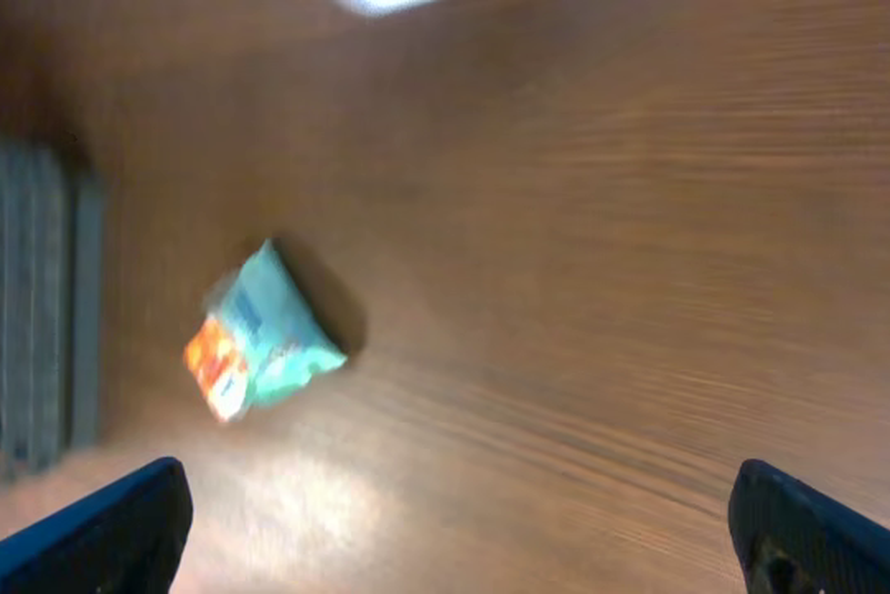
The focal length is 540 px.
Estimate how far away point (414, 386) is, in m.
0.367
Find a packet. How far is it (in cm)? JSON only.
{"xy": [261, 348], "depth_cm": 38.1}
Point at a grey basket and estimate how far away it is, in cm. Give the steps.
Location: (15, 213)
Edges: (16, 144), (16, 477)
Span in pixels = 477 − 144 = 333 px
Real span ≈ 33.5 cm
Depth = focal length × real span / span in pixels = 540 × 33.5 / 333 = 54.3 cm
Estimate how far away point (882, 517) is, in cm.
23.2
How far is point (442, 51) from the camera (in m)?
0.348
